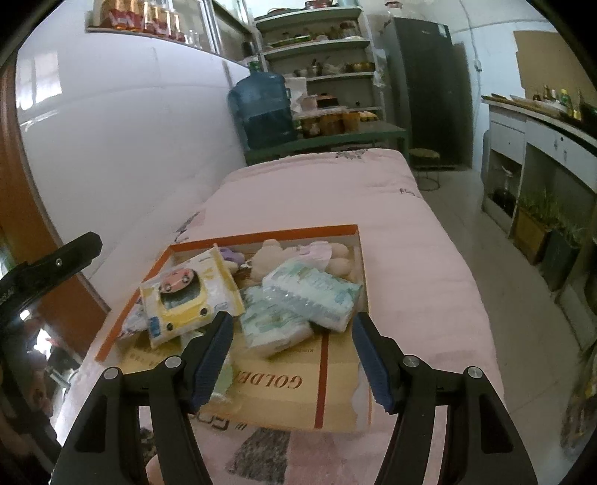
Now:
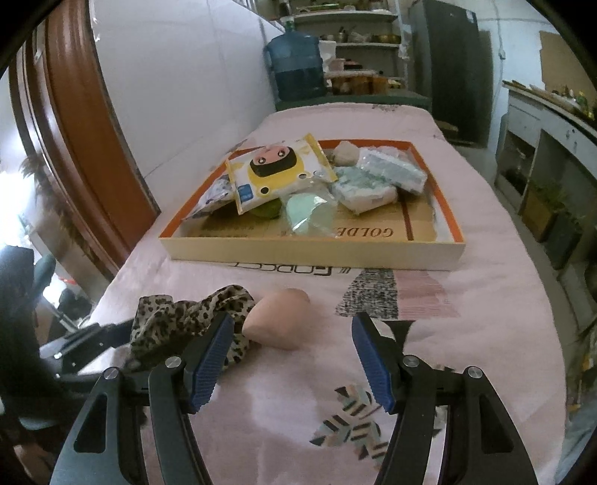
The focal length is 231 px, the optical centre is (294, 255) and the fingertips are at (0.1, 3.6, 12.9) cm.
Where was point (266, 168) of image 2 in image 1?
[172, 297]
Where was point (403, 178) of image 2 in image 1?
[317, 315]
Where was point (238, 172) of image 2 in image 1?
[149, 299]
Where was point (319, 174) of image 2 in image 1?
[221, 308]
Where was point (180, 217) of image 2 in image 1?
[113, 336]
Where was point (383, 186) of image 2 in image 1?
[293, 324]
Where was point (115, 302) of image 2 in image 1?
[75, 405]
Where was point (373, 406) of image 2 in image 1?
out of view
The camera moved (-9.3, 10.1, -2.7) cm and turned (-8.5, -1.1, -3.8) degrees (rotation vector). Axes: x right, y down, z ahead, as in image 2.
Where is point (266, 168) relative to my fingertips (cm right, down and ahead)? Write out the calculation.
Match in image 1: (172, 297)
Lens distortion: too large to triangulate
Estimated depth ~ 24.5 cm
Right of the camera ~ -3.1 cm
Down from the camera ~ -9.8 cm
From the fingertips = (right, down, depth) - fingertips = (-3.1, -9.8, 24.5) - (0.1, 3.6, 12.9) = (-3.2, -13.4, 11.6) cm
Between the fingers? no
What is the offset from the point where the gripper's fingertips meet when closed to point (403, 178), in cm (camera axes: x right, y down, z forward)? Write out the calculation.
Match in image 1: (317, 315)
Lens distortion: too large to triangulate
Estimated depth ~ 21.0 cm
Right of the camera ~ 11.2 cm
Down from the camera ~ -7.9 cm
From the fingertips = (right, down, depth) - fingertips = (11.2, -7.9, 21.0) - (0.1, 3.6, 12.9) = (11.1, -11.5, 8.1) cm
Between the fingers? no
